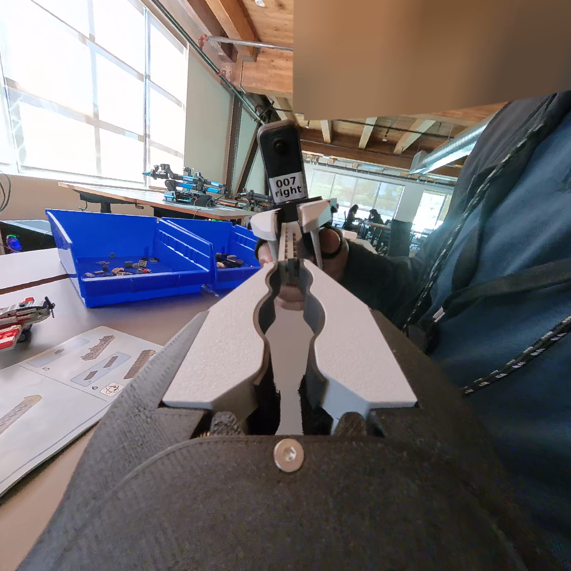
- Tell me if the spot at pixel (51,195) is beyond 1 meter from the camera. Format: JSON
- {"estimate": true}
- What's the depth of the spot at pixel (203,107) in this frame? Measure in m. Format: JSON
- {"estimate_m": 4.4}
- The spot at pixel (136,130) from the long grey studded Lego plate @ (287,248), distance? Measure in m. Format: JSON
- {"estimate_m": 4.2}
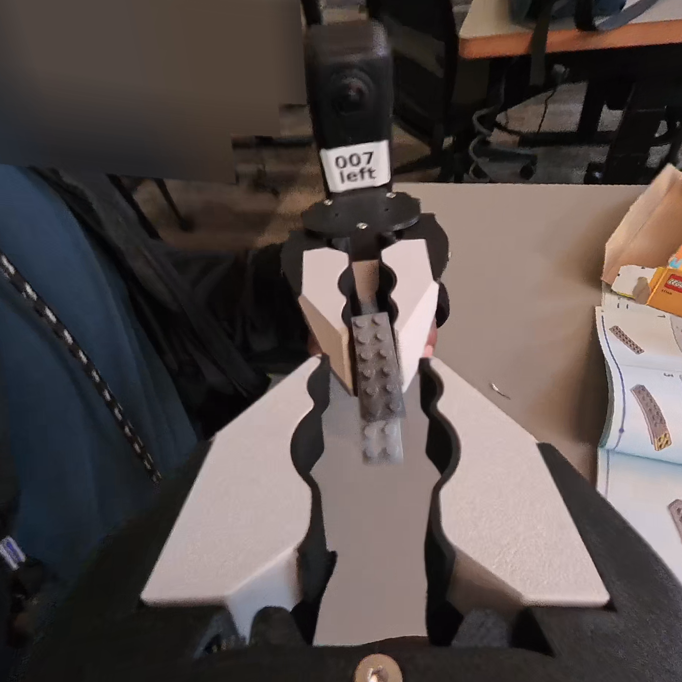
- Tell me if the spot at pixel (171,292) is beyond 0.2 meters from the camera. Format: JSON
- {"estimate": true}
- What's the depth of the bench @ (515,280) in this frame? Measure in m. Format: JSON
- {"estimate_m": 0.4}
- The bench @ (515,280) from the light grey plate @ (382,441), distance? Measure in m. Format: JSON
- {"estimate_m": 0.3}
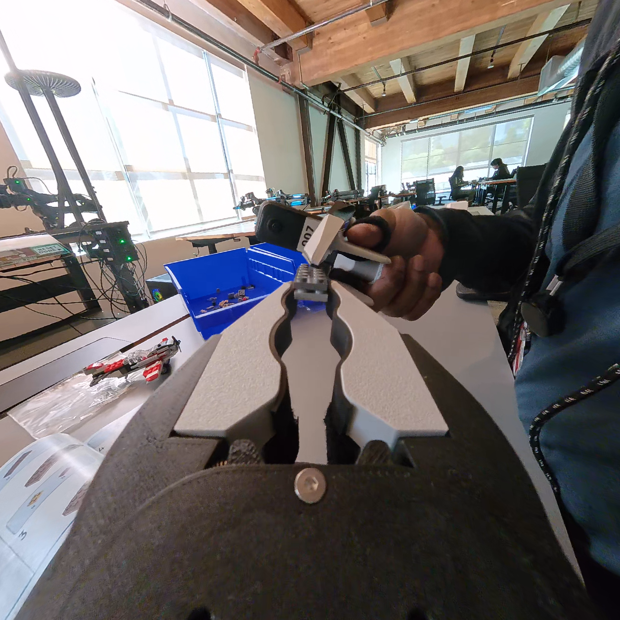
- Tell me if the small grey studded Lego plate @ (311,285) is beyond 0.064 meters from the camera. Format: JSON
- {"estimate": true}
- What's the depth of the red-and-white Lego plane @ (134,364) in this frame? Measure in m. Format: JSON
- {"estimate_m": 0.4}
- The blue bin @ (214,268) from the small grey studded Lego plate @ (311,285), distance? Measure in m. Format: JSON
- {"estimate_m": 0.6}
